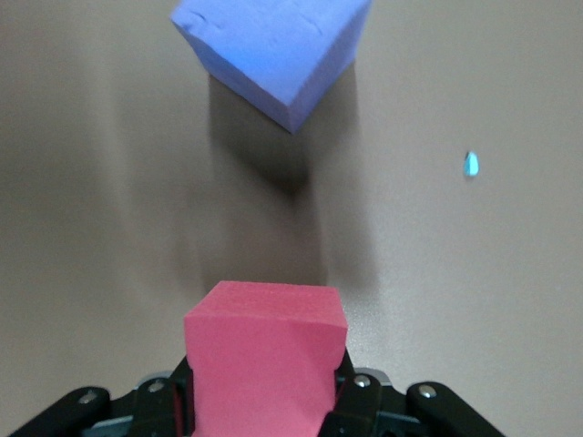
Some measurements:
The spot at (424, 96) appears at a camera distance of 19.7cm.
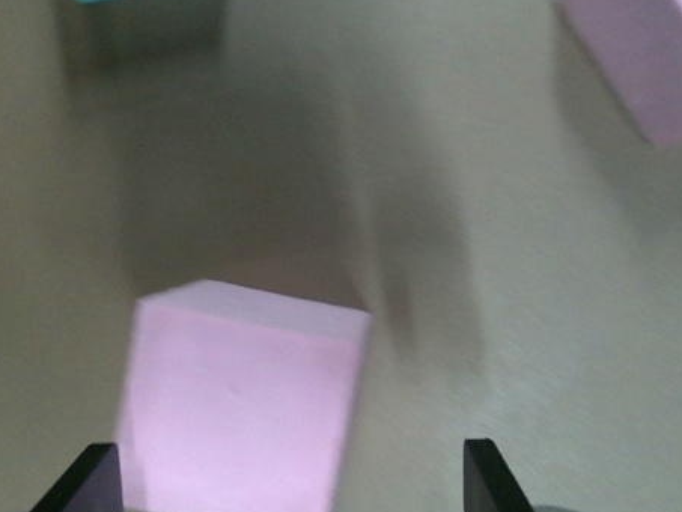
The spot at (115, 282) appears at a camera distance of 22.3cm.
